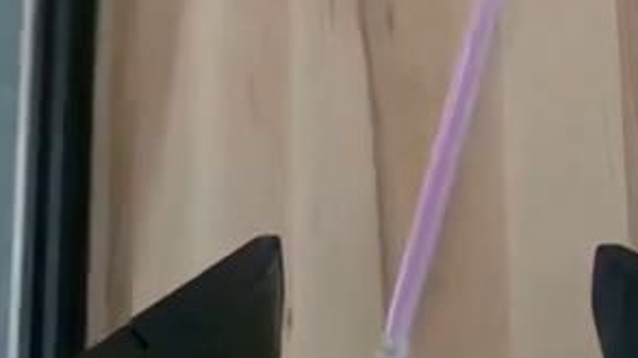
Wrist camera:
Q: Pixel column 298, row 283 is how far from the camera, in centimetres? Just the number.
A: 28.9
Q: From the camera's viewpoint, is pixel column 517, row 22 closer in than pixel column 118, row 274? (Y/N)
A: Y
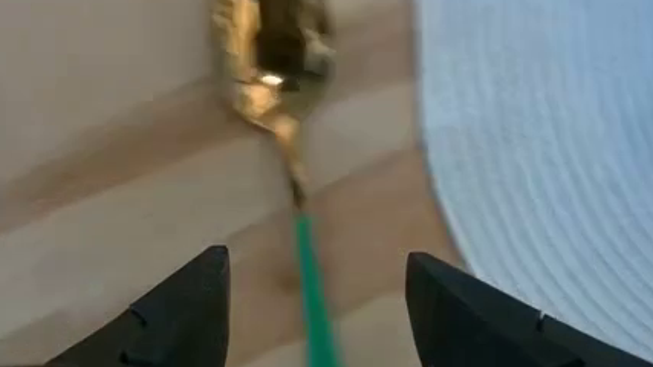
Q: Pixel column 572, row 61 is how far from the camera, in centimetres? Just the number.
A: 15.7
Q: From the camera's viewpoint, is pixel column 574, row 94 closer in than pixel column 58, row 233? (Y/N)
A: N
